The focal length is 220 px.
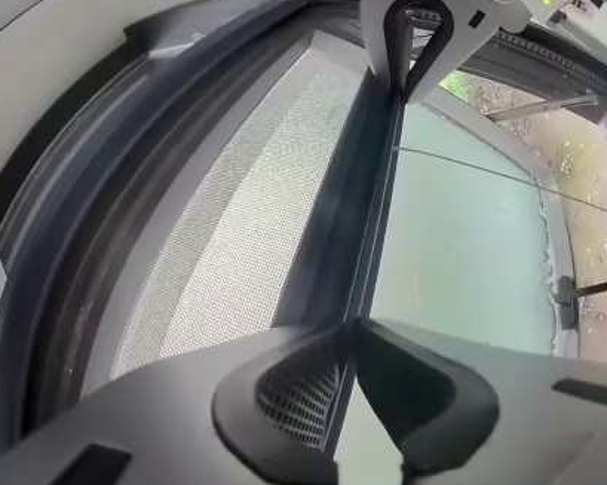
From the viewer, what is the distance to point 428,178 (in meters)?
0.35

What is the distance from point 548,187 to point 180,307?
86.2cm

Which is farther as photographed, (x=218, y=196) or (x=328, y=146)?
(x=328, y=146)

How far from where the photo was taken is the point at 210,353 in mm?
75

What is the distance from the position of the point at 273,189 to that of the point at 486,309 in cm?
38.9

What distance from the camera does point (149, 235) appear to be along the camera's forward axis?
21.1cm

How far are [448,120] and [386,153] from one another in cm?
47.4

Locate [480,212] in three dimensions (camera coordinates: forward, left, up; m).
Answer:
(0.351, -0.342, 0.051)

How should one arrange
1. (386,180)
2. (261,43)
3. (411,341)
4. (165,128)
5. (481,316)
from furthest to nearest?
(481,316)
(261,43)
(165,128)
(386,180)
(411,341)

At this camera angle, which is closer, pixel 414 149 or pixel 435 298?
pixel 435 298

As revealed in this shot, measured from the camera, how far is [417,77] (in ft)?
0.44

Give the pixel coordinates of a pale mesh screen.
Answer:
(232, 223)

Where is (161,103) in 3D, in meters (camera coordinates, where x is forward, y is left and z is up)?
(0.175, 0.139, 0.124)

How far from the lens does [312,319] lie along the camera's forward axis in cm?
11.5

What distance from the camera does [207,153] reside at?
25.5 cm

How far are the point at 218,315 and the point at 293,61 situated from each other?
457 millimetres

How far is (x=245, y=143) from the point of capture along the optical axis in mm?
306

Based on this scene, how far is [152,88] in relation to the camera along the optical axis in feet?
0.57
